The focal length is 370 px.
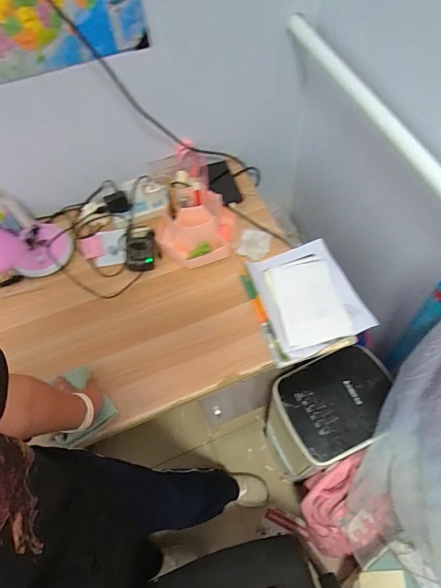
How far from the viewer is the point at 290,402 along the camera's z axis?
871 mm

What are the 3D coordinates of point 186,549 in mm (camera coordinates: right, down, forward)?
(-114, 854, 1160)

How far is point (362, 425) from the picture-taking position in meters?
0.812

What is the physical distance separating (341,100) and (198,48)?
36.8 cm

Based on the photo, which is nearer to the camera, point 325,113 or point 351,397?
point 351,397

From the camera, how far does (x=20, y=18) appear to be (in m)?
0.708

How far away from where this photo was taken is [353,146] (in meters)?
1.076

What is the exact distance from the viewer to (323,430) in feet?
2.720

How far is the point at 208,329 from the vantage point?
2.720 ft

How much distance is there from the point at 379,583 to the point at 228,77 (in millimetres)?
1408

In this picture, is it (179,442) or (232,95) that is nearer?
(232,95)

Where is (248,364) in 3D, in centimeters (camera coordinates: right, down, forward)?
(6.1, 15.3, 77.7)

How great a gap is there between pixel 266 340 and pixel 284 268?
180mm

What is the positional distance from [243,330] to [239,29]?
0.604 metres

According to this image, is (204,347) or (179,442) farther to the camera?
(179,442)

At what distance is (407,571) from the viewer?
36.99 inches

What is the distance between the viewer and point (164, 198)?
99.3 centimetres

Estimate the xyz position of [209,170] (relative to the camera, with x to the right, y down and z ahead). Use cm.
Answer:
(-2.5, -32.8, 107.5)

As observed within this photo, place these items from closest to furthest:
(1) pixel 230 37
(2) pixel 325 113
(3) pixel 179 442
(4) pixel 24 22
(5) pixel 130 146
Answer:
(4) pixel 24 22
(1) pixel 230 37
(5) pixel 130 146
(2) pixel 325 113
(3) pixel 179 442

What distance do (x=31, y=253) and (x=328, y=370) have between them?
0.766 m

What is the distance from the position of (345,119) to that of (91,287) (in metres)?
0.776

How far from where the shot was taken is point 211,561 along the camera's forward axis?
2.777 feet

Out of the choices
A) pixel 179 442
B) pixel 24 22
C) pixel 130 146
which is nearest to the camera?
pixel 24 22
